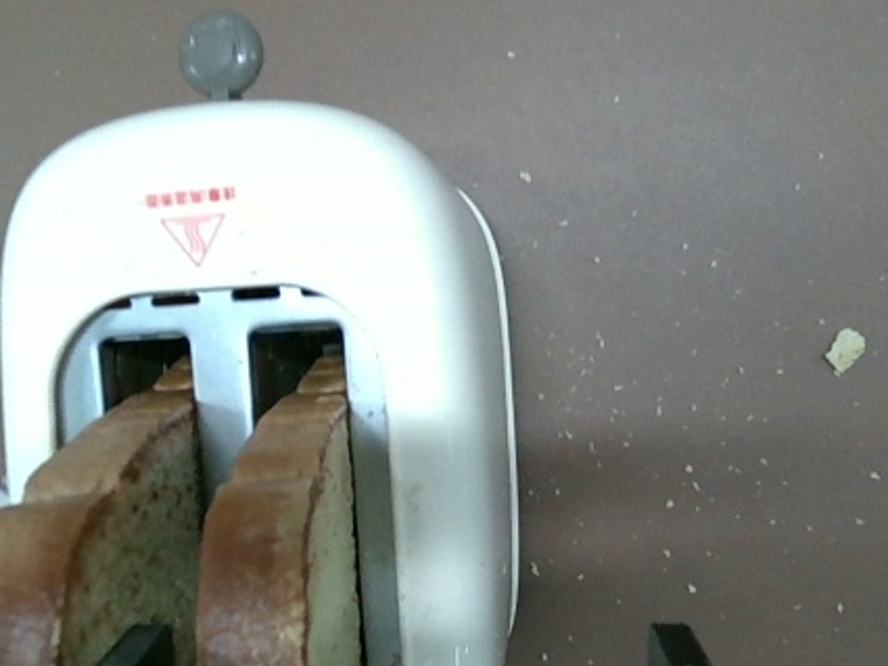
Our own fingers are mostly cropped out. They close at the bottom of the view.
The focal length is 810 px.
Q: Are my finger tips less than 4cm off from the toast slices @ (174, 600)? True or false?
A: false
